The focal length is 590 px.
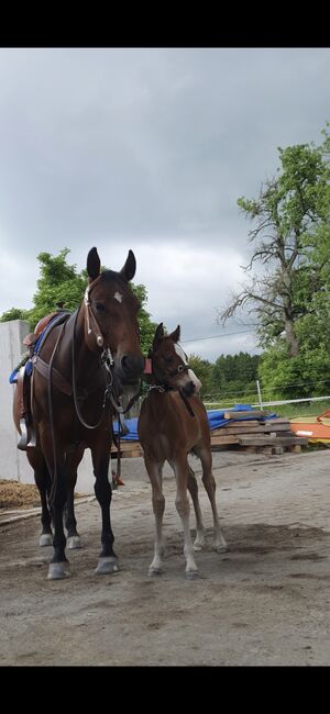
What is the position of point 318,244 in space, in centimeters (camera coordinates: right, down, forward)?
(778, -572, 2973)

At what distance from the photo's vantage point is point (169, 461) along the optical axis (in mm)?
5156

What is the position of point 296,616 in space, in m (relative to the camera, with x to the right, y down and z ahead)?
(0.76, 1.51, 3.39)

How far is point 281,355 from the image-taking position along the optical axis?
1358 inches

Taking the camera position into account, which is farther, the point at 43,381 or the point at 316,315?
the point at 316,315

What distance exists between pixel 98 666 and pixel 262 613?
3.72 ft

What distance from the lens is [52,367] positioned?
203 inches

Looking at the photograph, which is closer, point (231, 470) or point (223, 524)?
point (223, 524)

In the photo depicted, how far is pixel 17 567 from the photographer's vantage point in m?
5.46

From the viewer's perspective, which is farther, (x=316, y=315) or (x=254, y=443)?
(x=316, y=315)

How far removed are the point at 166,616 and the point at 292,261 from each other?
3389cm

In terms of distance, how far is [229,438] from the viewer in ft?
51.1

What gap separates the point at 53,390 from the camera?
5055mm

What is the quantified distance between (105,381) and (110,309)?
96 centimetres

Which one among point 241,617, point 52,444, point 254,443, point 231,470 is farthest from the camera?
point 254,443

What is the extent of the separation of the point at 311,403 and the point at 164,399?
942 inches

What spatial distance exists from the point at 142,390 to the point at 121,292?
1.31 metres

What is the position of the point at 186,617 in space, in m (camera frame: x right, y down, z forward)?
(0.13, 1.58, 3.54)

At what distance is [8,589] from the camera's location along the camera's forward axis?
4.62 m

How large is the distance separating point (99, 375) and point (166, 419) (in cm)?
73

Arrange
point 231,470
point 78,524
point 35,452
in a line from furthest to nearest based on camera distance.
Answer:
1. point 231,470
2. point 78,524
3. point 35,452

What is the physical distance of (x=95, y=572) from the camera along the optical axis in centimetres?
500

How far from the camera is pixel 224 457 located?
1464cm
